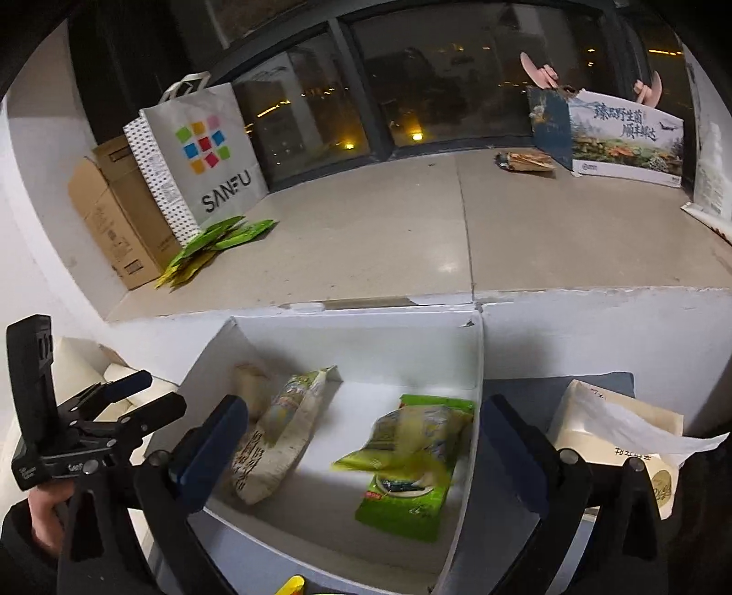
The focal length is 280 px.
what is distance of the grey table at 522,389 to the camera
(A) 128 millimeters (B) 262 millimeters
(B) 262 millimeters

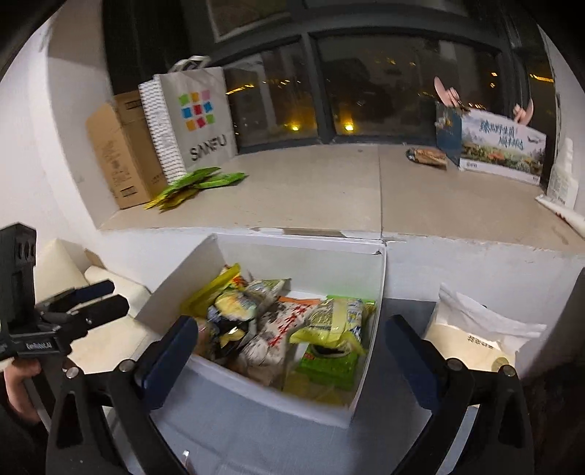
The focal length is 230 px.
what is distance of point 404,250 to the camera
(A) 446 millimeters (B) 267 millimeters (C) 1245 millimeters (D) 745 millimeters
(B) 267 millimeters

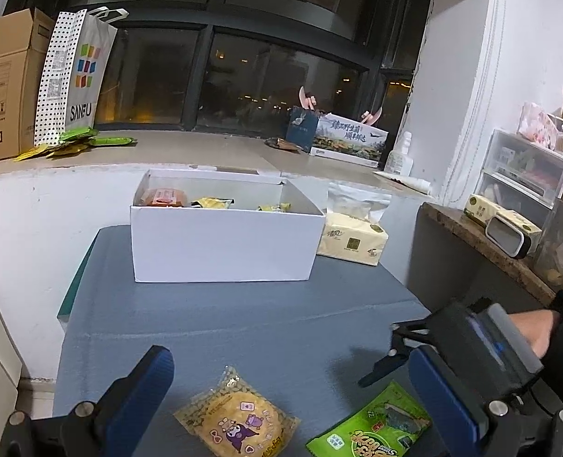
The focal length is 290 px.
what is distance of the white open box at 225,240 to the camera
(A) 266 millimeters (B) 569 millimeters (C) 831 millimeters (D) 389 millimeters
(D) 389 millimeters

